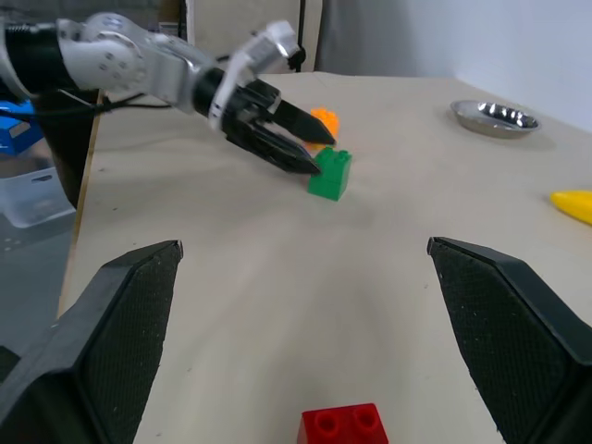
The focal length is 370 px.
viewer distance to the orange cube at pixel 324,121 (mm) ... 439
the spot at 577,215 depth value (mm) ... 372
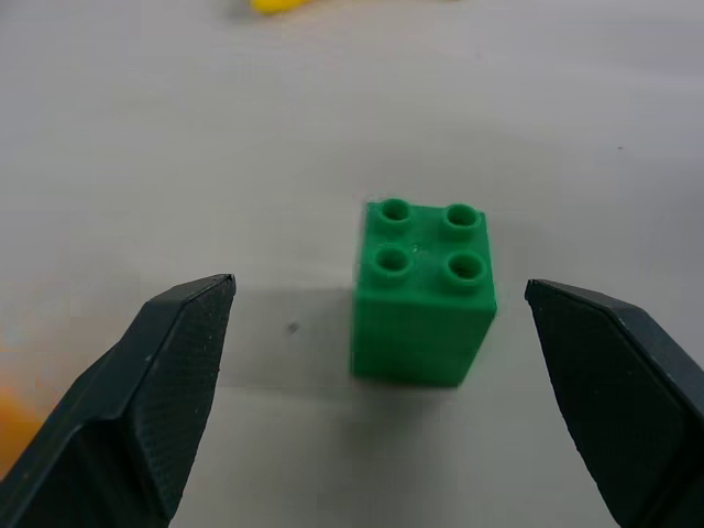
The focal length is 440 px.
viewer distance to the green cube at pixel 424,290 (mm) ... 99
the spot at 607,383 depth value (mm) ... 71
